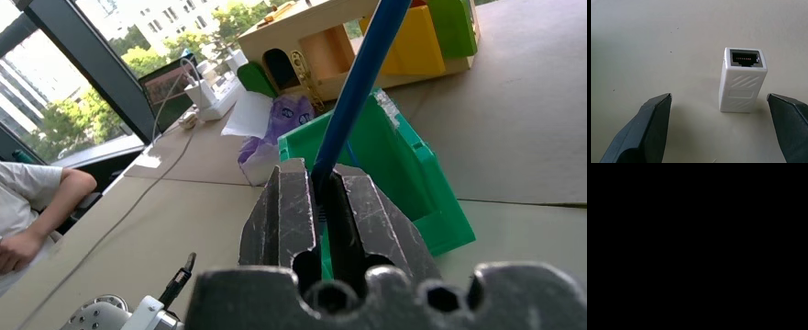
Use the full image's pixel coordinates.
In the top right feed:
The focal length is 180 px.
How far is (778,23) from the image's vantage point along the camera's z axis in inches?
7.22

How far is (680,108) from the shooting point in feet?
0.36

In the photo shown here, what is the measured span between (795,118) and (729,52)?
1.79 inches

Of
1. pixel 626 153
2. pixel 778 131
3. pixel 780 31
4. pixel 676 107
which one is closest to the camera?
pixel 626 153

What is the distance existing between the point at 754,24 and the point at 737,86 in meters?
0.11

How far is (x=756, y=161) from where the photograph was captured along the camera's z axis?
87 millimetres

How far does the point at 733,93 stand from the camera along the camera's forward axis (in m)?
0.10

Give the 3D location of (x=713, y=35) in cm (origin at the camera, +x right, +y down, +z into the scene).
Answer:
(1.3, -4.3, 16.7)

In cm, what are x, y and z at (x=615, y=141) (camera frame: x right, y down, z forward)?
(-3.0, 2.2, 6.2)

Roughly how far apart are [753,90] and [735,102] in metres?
0.01

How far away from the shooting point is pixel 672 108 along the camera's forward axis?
10.9cm

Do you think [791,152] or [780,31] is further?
[780,31]

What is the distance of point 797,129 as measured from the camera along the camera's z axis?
69 millimetres

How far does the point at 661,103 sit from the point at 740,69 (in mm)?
41

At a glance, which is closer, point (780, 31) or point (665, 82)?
point (665, 82)

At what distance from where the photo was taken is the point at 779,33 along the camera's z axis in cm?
17.2

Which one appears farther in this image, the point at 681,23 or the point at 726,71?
the point at 681,23

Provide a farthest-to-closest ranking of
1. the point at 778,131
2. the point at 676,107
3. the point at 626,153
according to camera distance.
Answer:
the point at 676,107
the point at 778,131
the point at 626,153

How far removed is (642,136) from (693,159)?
37 millimetres

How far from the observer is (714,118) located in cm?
10.5

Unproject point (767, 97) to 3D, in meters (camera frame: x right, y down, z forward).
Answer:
(0.039, 0.009, 0.099)

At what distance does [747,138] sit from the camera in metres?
0.10
